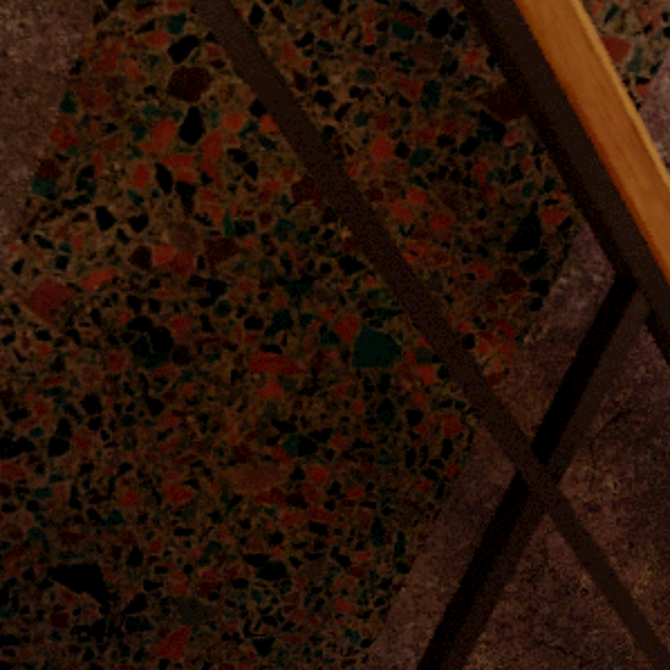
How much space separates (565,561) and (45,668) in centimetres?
58

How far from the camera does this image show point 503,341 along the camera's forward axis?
76 centimetres

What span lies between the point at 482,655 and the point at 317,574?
239mm

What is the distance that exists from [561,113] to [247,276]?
350 millimetres

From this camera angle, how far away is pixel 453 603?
702mm

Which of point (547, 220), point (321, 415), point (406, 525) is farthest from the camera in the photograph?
point (406, 525)

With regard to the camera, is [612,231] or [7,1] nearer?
[612,231]

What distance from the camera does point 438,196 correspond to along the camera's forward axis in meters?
0.70

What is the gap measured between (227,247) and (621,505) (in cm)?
54

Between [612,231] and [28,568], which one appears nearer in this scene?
[612,231]

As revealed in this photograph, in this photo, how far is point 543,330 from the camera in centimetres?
75

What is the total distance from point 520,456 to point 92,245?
1.42 ft

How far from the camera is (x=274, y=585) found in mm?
852

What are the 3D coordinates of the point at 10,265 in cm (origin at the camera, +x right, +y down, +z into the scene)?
(-29, -7, 71)

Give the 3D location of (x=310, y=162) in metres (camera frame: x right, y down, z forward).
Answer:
(-0.02, -0.12, 0.50)

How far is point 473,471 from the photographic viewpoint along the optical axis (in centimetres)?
81

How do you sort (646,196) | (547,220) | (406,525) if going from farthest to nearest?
(406,525)
(547,220)
(646,196)

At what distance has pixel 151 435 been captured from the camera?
0.78m

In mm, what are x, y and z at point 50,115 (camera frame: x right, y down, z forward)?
(-248, -198, 657)

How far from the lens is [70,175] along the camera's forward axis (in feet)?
2.22

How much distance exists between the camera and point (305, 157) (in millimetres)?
502

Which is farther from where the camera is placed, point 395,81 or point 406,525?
point 406,525

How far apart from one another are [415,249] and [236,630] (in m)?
0.47
